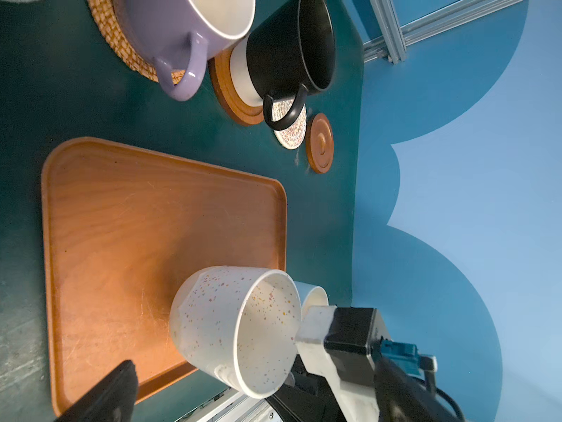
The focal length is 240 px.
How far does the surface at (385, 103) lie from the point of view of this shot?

707 millimeters

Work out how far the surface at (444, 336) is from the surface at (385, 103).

587 millimeters

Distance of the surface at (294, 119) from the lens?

271 millimeters

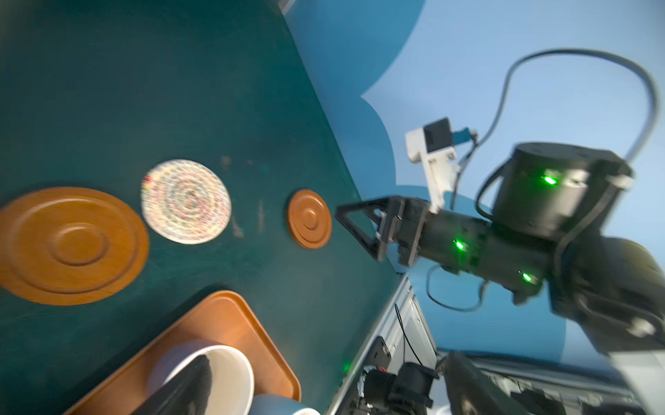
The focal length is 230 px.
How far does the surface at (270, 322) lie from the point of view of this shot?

366 millimeters

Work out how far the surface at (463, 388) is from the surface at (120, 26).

464 millimeters

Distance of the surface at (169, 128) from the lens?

309 millimeters

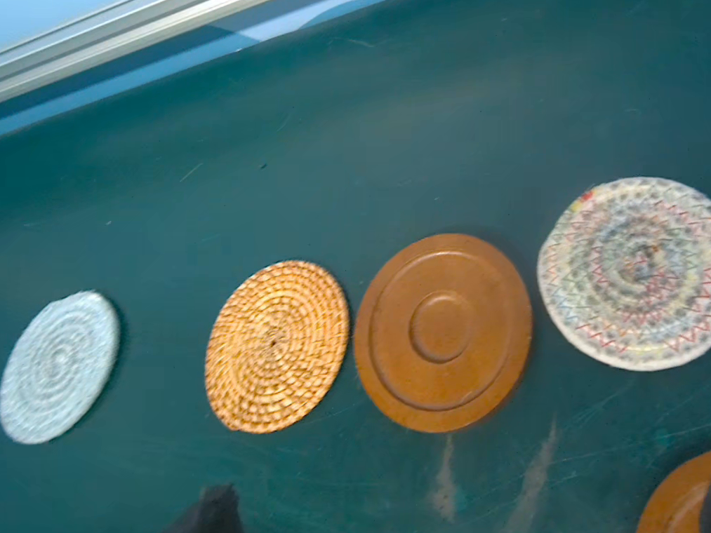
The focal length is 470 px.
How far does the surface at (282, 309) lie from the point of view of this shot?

344 millimeters

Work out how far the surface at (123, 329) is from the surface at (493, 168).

304 millimeters

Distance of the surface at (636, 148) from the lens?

263 millimeters

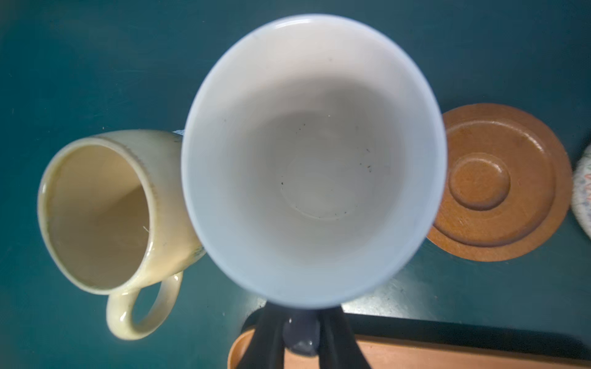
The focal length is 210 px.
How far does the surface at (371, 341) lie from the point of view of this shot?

171 millimeters

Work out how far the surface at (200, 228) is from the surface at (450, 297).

202 millimeters

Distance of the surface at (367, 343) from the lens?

172 millimeters

